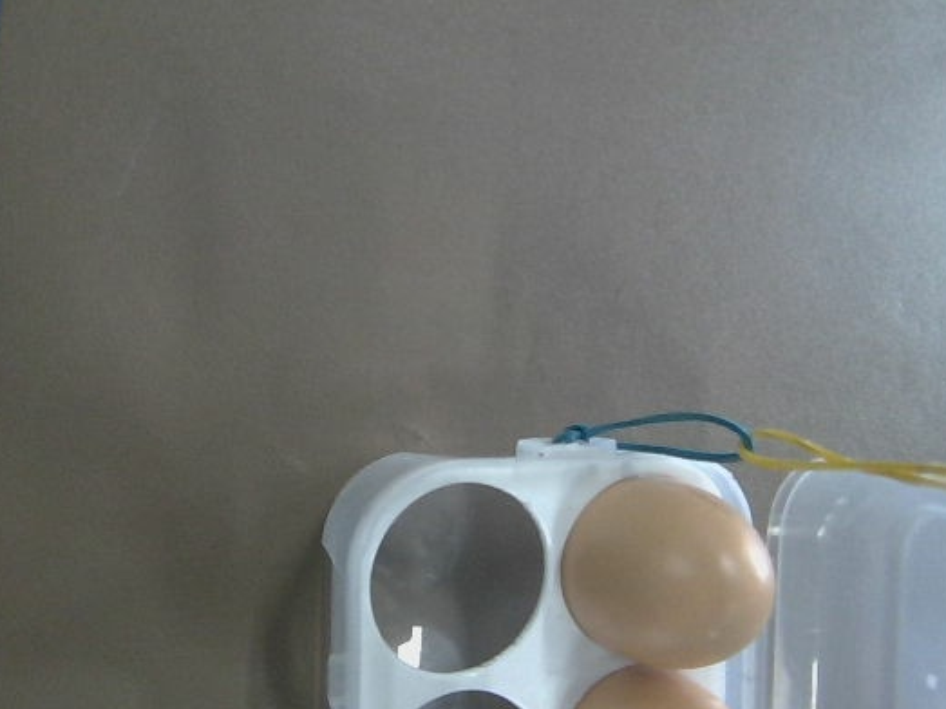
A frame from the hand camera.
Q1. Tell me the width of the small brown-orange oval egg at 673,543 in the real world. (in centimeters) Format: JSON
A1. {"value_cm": 4.4}

